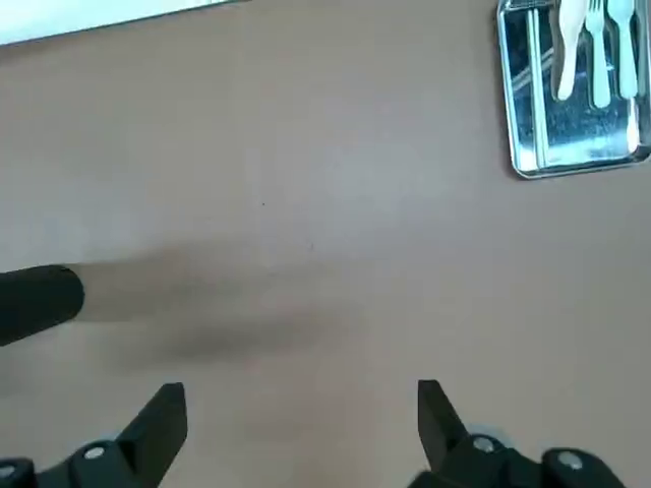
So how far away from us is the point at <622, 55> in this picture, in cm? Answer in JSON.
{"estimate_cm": 56.2}
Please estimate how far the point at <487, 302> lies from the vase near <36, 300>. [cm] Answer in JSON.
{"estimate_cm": 63.2}
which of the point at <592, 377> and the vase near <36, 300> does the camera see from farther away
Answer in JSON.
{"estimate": "point at <592, 377>"}
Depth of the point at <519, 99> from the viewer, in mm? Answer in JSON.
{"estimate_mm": 572}
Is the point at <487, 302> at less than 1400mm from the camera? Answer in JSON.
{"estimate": true}
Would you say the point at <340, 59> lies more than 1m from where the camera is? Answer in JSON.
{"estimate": false}
